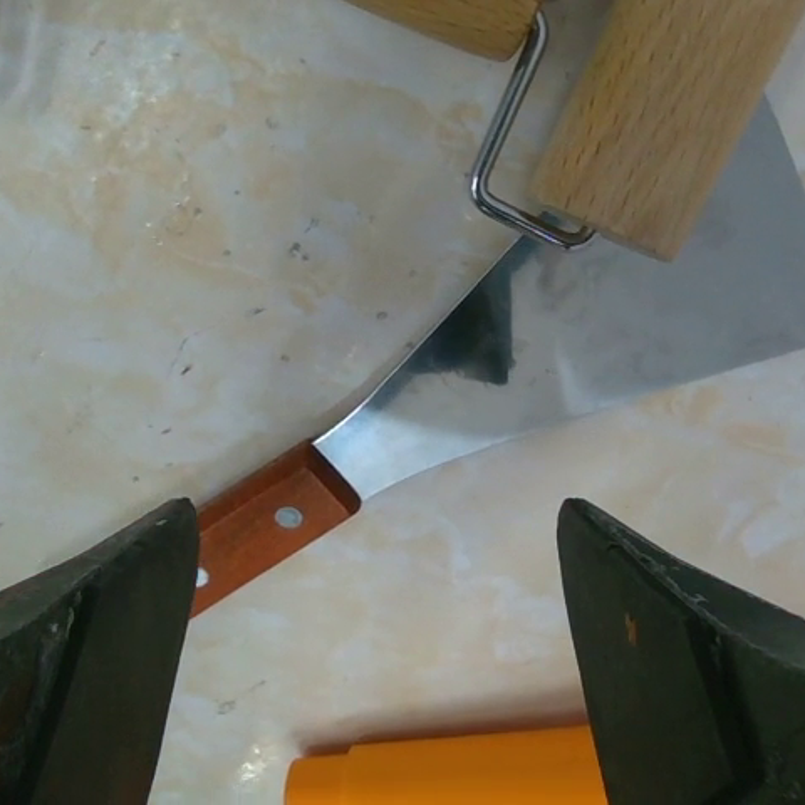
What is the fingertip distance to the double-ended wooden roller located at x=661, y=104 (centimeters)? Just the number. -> 9.0
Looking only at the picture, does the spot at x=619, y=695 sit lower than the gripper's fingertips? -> yes
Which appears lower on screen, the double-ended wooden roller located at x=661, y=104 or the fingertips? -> the fingertips
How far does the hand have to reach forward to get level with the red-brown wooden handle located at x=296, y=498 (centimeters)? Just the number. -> 1.9
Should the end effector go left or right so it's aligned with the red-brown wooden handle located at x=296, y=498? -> left
